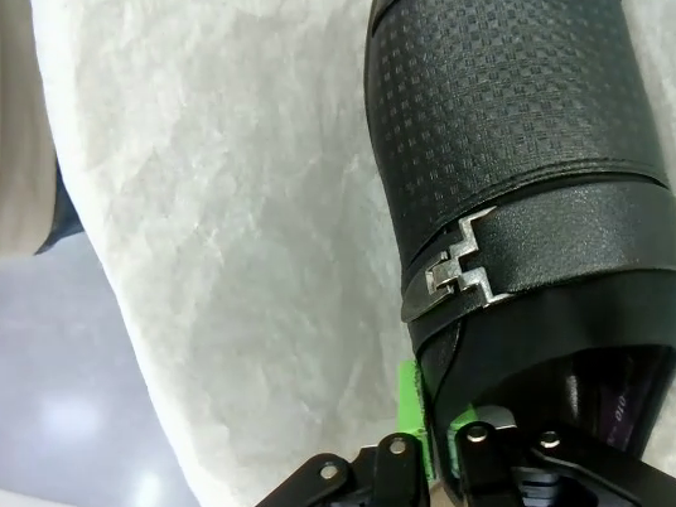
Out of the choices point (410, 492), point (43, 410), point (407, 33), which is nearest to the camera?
point (410, 492)

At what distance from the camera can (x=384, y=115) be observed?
12.8cm

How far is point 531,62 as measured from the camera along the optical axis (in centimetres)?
10.5

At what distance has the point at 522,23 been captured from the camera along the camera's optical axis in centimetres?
10.5

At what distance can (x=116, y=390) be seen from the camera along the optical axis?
4.785 ft

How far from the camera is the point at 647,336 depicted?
9.4cm

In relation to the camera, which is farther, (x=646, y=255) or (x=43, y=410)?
(x=43, y=410)

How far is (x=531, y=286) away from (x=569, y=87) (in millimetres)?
54

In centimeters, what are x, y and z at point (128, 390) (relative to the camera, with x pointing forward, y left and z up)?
(144.8, 75.1, -46.9)

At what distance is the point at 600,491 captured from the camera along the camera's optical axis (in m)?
0.08

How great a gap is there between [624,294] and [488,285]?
0.112 feet

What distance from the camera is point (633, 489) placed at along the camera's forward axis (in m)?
0.07

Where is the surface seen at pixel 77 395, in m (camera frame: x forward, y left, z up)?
(1.504, 1.014, -0.524)

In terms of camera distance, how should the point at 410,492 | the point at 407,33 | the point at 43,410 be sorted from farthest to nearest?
the point at 43,410 > the point at 407,33 > the point at 410,492

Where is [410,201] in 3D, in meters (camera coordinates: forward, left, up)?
(0.124, -0.020, 0.015)

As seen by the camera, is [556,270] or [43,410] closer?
[556,270]

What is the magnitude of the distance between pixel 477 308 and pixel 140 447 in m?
1.80

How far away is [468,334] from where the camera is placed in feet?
0.36

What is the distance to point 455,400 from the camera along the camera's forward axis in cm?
11.3

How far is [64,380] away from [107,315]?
0.43 metres

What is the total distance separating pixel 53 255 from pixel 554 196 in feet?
5.12

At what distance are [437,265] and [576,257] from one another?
36mm
